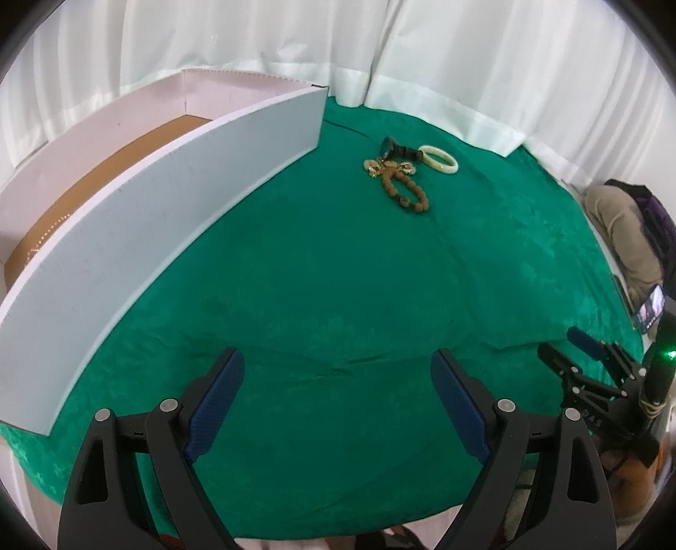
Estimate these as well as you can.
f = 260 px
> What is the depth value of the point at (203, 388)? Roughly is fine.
8 cm
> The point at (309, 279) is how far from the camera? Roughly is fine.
21 cm
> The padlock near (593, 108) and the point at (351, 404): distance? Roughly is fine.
This image doesn't seem to have a padlock in it.
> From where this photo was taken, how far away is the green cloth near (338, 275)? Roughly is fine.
22 cm
